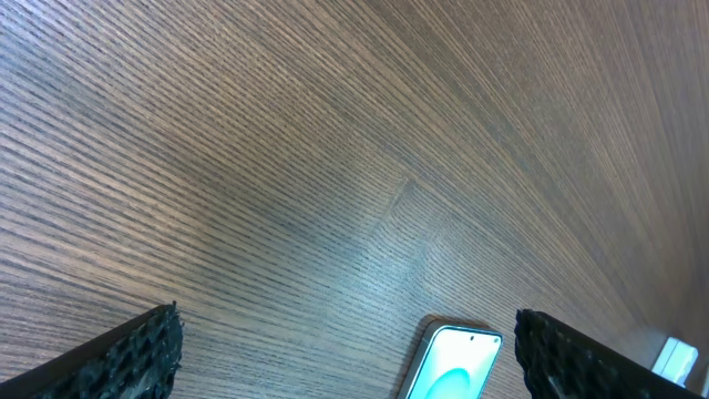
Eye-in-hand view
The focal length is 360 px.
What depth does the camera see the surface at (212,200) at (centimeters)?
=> 13.1 cm.
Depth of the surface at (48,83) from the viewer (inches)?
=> 4.0 in.
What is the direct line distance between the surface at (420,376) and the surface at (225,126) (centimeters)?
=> 17.1 cm.
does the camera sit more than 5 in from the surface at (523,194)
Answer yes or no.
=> Yes.
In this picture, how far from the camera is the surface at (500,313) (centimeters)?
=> 24.8 cm.
